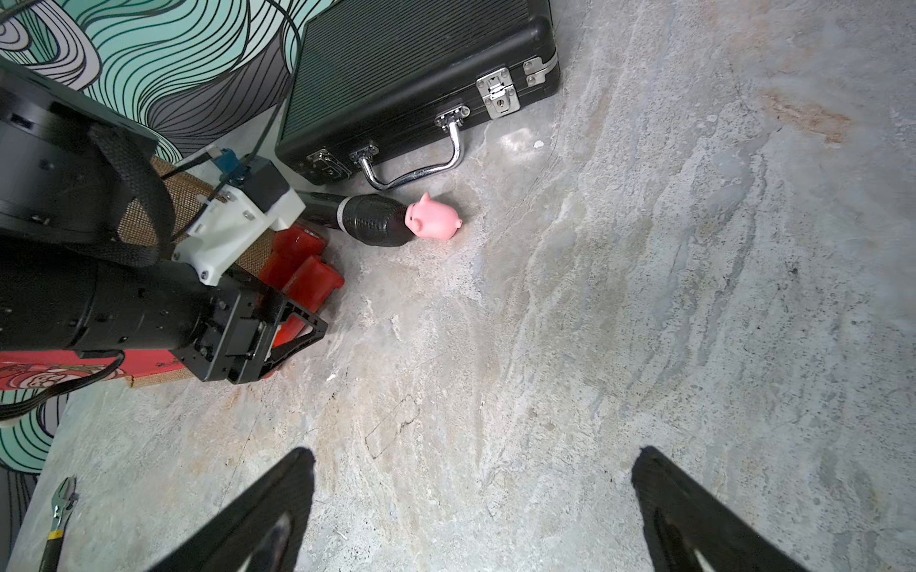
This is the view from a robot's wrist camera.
Q1. Is the tiny pink pig on the gripper's right or left side?
A1. It's left for the tiny pink pig.

Q2. Going 20 inches along the direction the fingers point: short of the black case at (396, 60) still? Yes or no?
A2. No

Q3. Lining up with the black case at (396, 60) — what's the left/right and up/down move for the gripper? No need to be exact.
A3. Move 3 inches left and 5 inches up to align with the black case at (396, 60).

